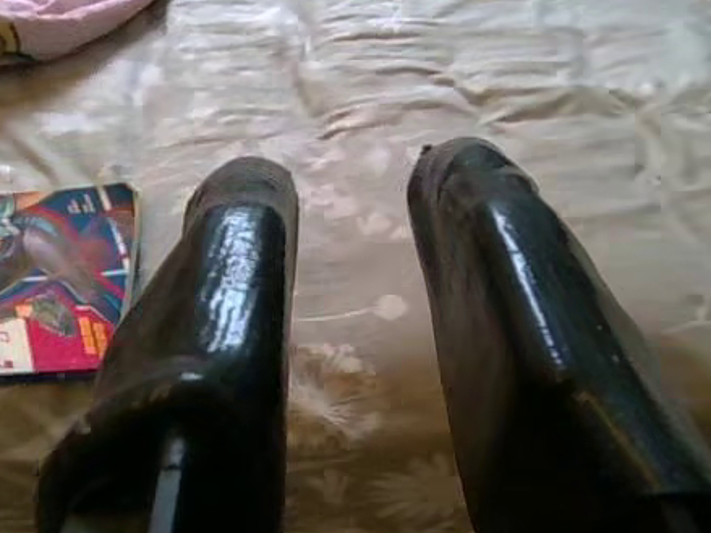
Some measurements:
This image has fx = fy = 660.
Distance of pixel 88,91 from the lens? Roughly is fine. It's 57 centimetres away.
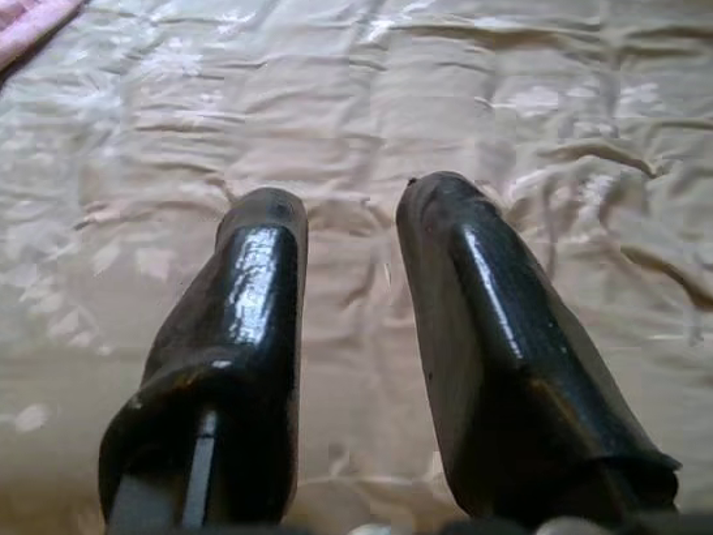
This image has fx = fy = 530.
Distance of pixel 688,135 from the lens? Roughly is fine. It's 58 centimetres away.
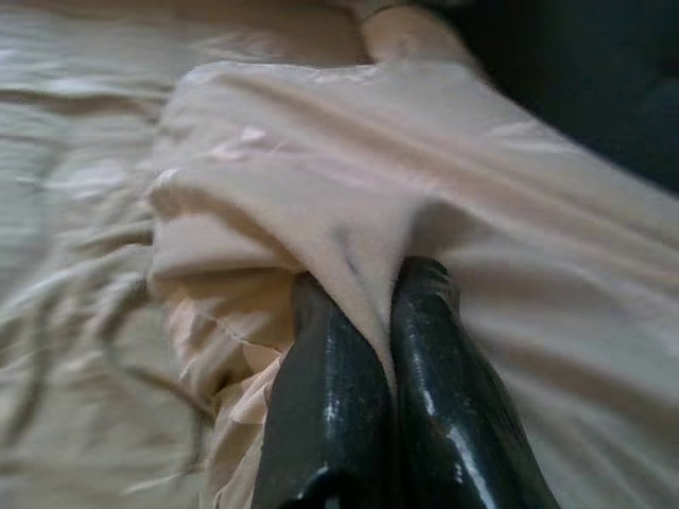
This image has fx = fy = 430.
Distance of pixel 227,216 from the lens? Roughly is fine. It's 12 centimetres away.
